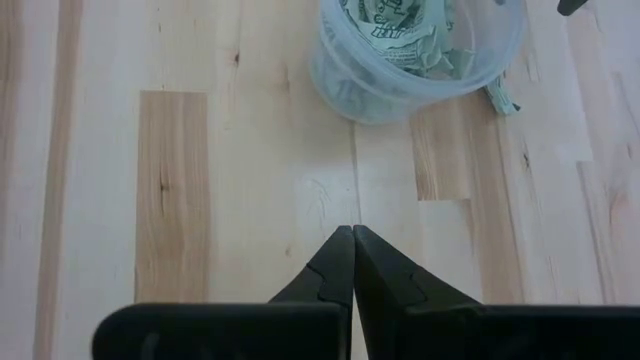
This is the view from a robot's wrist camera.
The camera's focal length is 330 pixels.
Relative to the camera, the point at (110, 229) sits at a depth of 17.6 cm.
Judging by eye, the point at (483, 119) is 25.4 cm from the camera.
From the lens, the point at (271, 56) is about 21.7 cm away.
